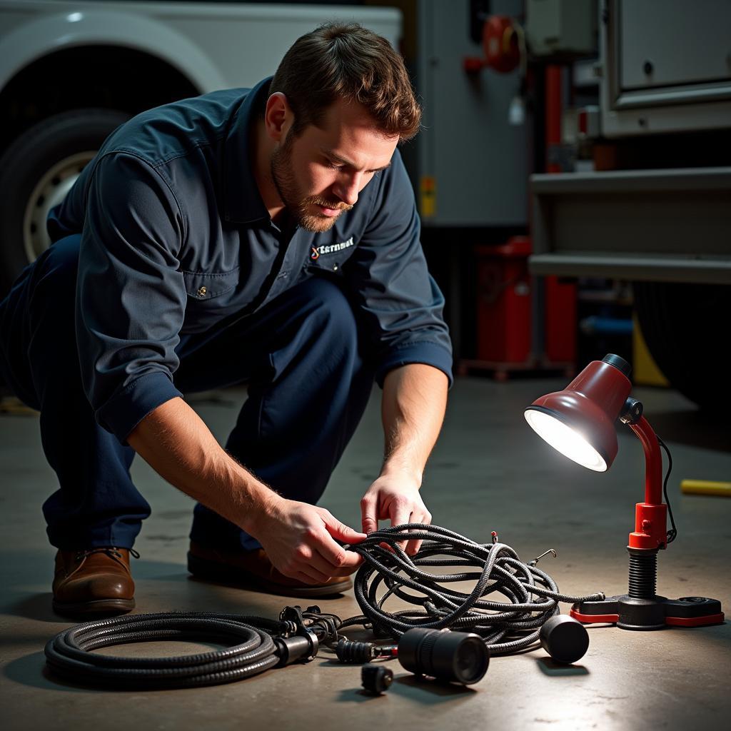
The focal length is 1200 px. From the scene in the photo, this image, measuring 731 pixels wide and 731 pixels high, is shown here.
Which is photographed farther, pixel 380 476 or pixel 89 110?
pixel 89 110

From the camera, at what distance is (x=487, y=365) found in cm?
530

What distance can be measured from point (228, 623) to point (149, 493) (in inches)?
48.0

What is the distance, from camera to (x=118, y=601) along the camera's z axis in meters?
1.88

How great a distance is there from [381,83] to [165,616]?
83cm

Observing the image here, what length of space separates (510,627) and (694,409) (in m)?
2.69

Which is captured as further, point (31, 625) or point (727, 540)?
point (727, 540)

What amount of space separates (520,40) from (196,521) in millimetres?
3297

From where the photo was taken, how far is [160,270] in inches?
67.6

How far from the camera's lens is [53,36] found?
163 inches

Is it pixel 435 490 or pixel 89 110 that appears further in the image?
pixel 89 110

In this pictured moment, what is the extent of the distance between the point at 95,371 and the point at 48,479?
4.70 feet

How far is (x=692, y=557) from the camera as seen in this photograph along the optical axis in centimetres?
222

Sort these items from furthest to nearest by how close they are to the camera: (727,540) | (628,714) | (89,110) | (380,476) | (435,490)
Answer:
(89,110) > (435,490) > (727,540) > (380,476) > (628,714)

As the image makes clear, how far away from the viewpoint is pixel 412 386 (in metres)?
2.01

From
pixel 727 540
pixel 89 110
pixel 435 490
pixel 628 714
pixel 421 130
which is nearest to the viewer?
pixel 628 714

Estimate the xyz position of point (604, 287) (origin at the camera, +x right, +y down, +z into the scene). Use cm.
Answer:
(110, -36, 555)

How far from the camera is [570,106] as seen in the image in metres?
5.29

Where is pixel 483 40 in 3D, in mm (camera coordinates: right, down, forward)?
(497, -1369, 5055)

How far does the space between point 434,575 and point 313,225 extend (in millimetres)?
590

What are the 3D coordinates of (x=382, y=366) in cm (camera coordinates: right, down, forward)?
(3, 0, 208)

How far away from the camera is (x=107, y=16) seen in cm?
419

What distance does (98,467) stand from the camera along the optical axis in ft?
6.39
